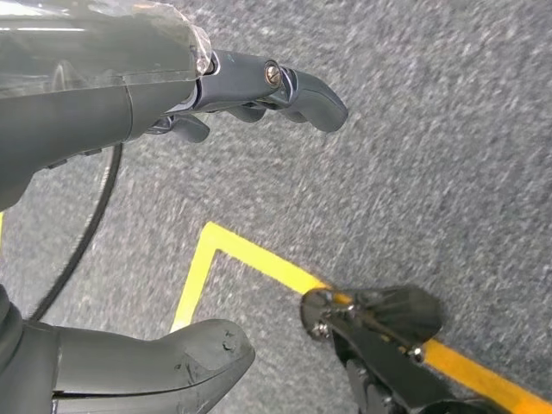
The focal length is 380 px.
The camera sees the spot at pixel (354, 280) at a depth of 60.1 centimetres.
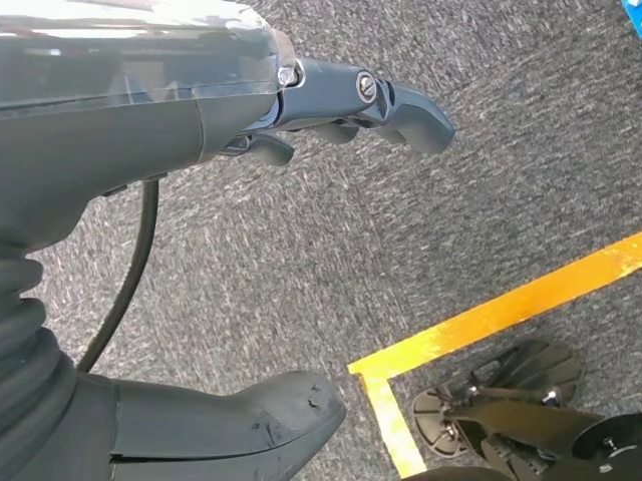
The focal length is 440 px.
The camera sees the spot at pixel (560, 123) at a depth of 53.9 centimetres.
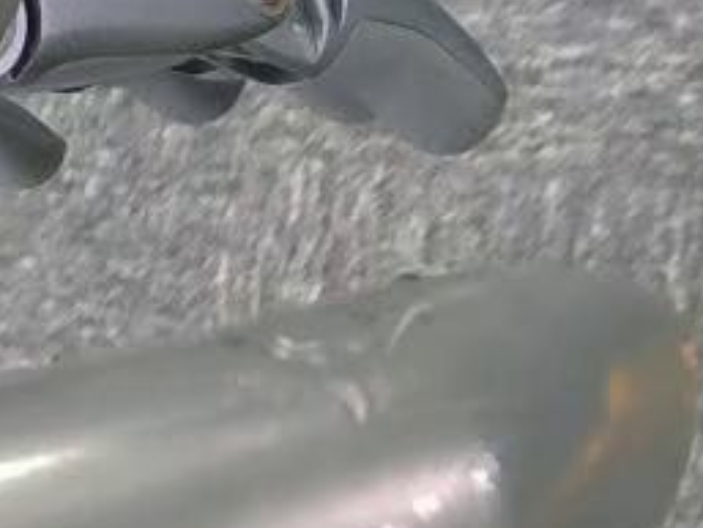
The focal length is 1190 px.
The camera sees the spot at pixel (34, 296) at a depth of 69.2 centimetres.
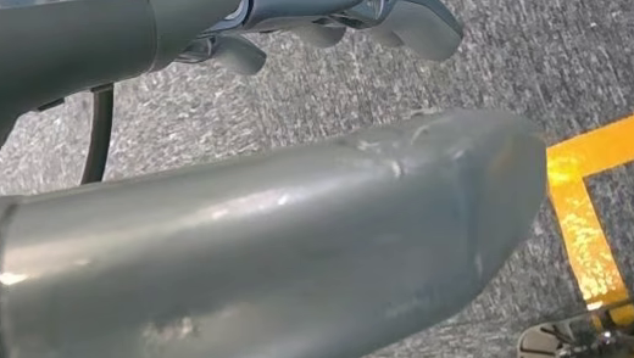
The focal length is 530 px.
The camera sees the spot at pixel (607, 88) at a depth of 49.6 centimetres.
